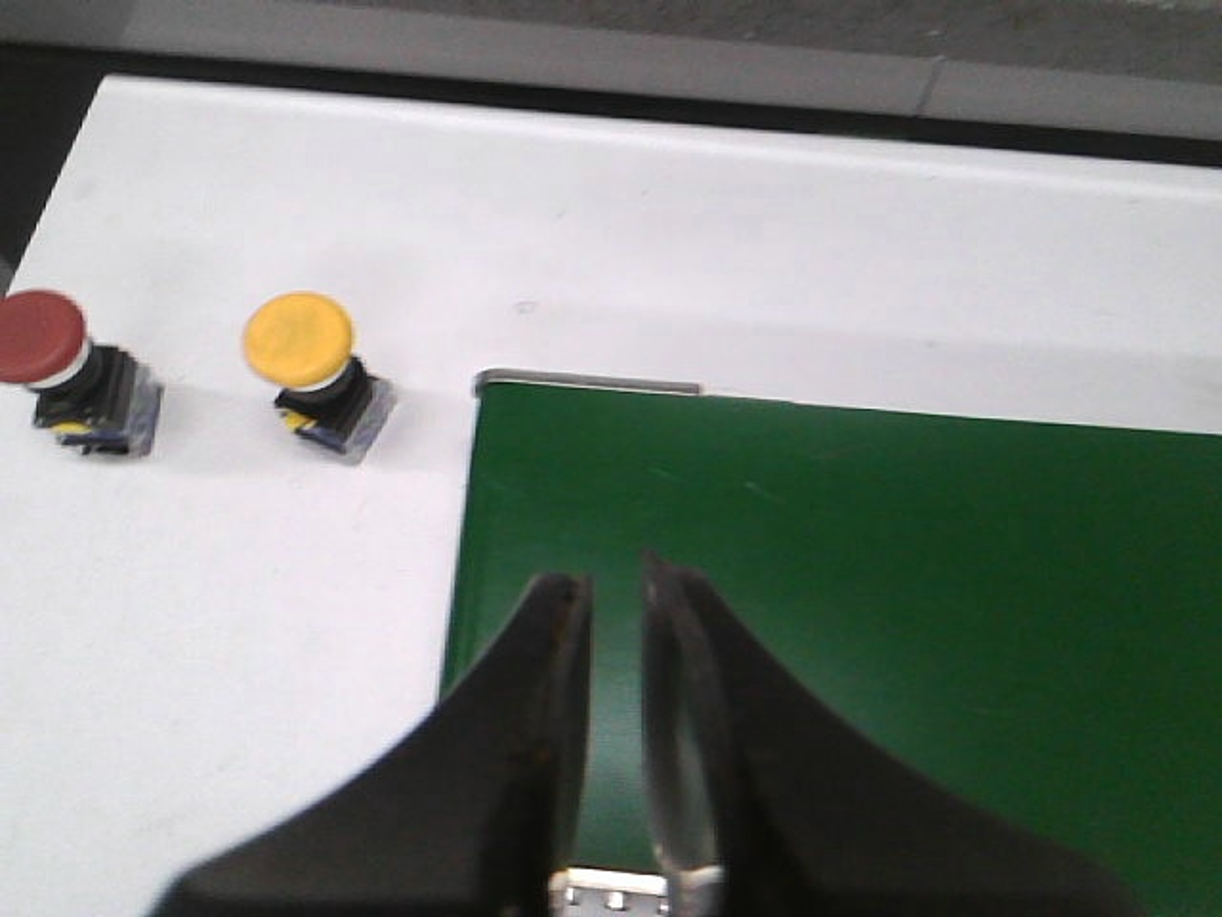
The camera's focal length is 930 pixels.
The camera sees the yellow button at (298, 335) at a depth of 13 in.
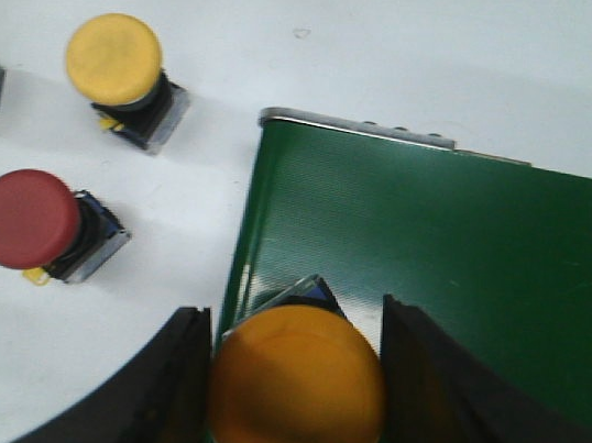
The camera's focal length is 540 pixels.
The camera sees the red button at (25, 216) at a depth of 8 in.
